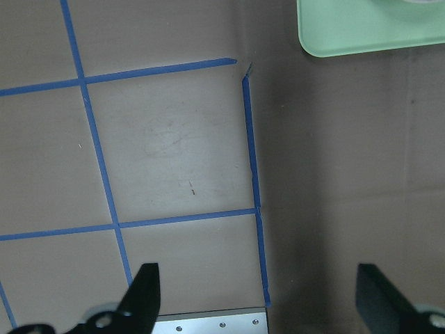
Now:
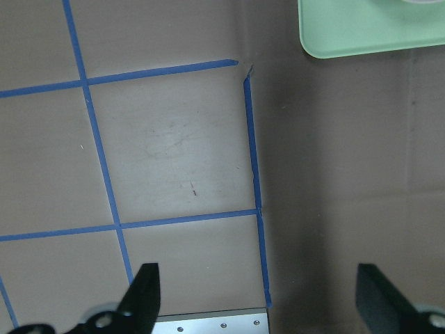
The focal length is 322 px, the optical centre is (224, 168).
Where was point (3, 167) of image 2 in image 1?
[0, 166]
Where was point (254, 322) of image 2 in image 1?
[253, 321]
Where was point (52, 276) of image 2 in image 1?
[50, 276]
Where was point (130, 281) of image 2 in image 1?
[129, 281]
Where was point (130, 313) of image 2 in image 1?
on the gripper
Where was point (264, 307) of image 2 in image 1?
[263, 307]
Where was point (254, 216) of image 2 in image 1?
[252, 215]
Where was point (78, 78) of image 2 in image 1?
[76, 77]
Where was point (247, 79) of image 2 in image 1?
[245, 78]
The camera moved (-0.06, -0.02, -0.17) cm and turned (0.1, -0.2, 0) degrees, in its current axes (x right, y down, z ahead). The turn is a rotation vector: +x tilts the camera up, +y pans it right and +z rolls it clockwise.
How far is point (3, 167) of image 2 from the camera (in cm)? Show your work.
Same point in image 1: (0, 166)
Lens distortion: small
Without the rotation = (0, 166) rotated by (-0.1, 0.2, 0) degrees = (2, 167)
Shift in x = 2 − 3 = -1 px, too small to triangulate
Depth ≈ 52.5 cm
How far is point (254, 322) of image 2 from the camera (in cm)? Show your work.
Same point in image 1: (253, 321)
Lens distortion: small
Without the rotation = (253, 321) rotated by (-0.1, 0.2, 0) degrees = (254, 322)
Shift in x = 254 − 254 = 0 px, too small to triangulate
Depth ≈ 59.2 cm
